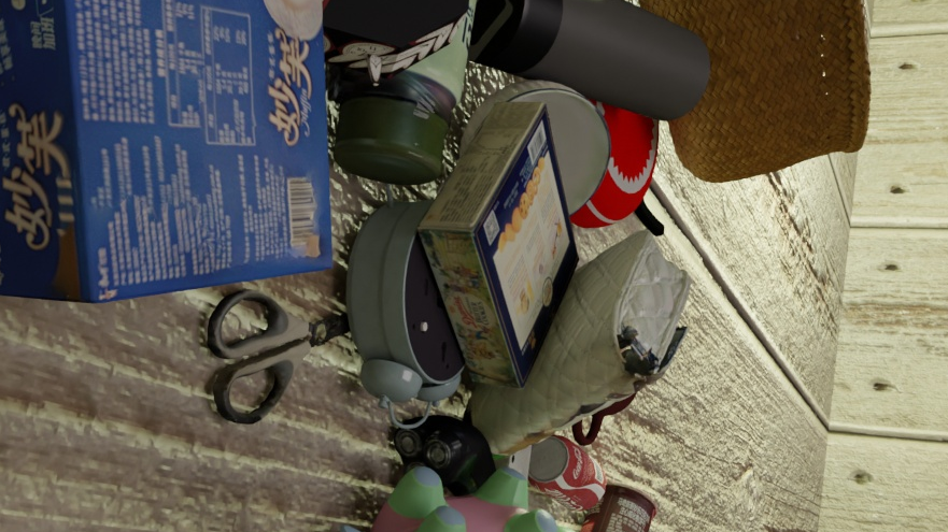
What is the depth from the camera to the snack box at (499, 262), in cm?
68.8
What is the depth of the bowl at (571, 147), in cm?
76.1
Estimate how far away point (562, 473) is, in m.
0.888
